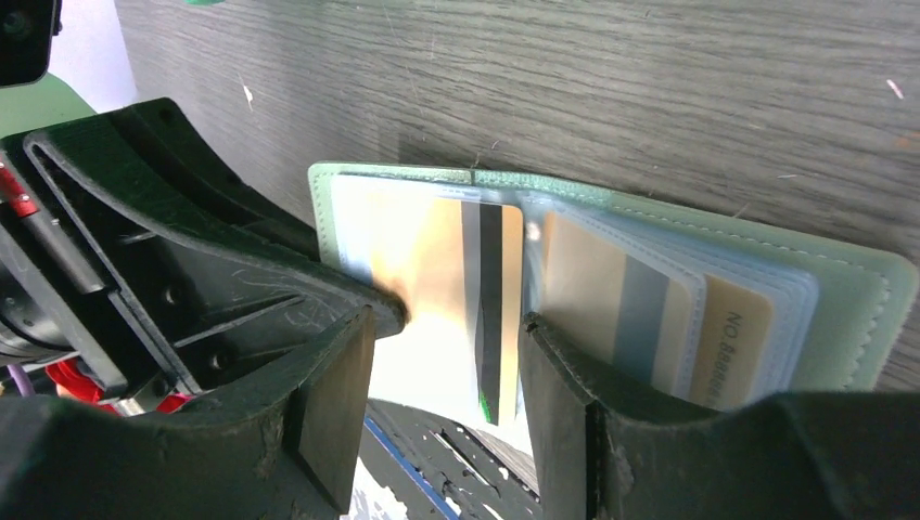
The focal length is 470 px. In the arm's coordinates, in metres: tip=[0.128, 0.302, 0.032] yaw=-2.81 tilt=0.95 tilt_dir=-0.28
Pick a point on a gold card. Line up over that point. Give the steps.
Gold card: pixel (434, 260)
Going straight down, the gripper lands at: (475, 309)
Gap right in the picture ≈ -0.012 m
Gap up in the picture ≈ 0.016 m
Picture right, in the arm's axes = (cos(yaw), sin(yaw)) = (cos(-2.81), sin(-2.81)) = (-0.946, -0.326)
Picture up, in the arm's axes = (-sin(yaw), cos(yaw)) = (0.326, -0.946)
Move = gap right * picture right + gap up * picture up = -0.012 * (-0.946, -0.326) + 0.016 * (0.326, -0.946) = (0.017, -0.011) m
Target = tip + move = (0.128, 0.302) + (0.017, -0.011) = (0.145, 0.291) m
Length of the move = sqrt(0.017^2 + (-0.011)^2) = 0.02025 m
Lined up already (within 0.02 m)? 0.02025 >= 0.02, so no
